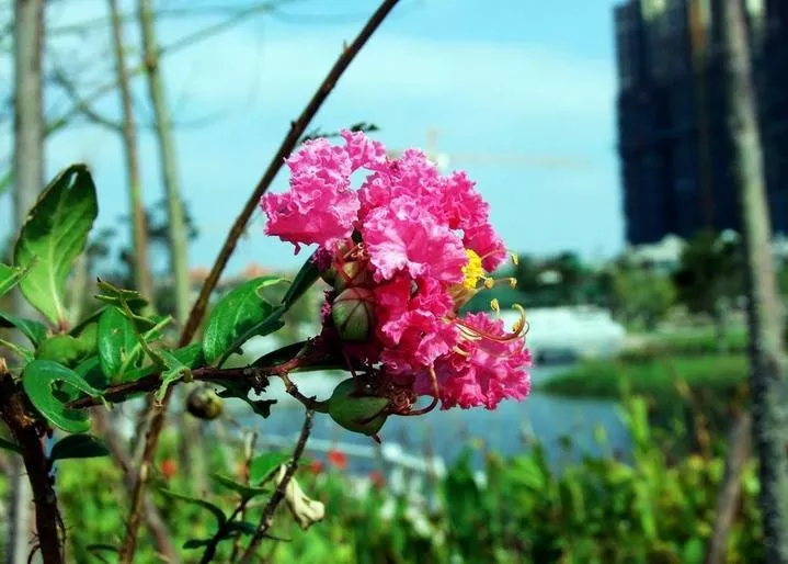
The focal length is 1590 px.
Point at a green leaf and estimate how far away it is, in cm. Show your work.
Position in the image: (56, 239)
Edges: (37, 308), (76, 165)
Size in the image = √((76 − 37)² + (308 − 165)²) = 148 px
Real size ≈ 4.3 cm
Depth = focal length × real size / size in the image = 1590 × 4.3 / 148 = 46.2 cm
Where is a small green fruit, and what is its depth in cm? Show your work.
Position in the image: (357, 408)
Edges: (333, 393), (383, 425)
Size in the image = √((383 − 333)² + (425 − 393)²) = 59 px
Real size ≈ 1.4 cm
Depth = focal length × real size / size in the image = 1590 × 1.4 / 59 = 37.7 cm
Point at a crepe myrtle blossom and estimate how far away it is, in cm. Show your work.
Position in the image: (403, 275)
Edges: (318, 139), (487, 407)
Size in the image = √((487 − 318)² + (407 − 139)²) = 317 px
Real size ≈ 7.7 cm
Depth = focal length × real size / size in the image = 1590 × 7.7 / 317 = 38.6 cm
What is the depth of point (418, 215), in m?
0.383
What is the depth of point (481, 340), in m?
0.400
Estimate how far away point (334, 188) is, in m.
0.391
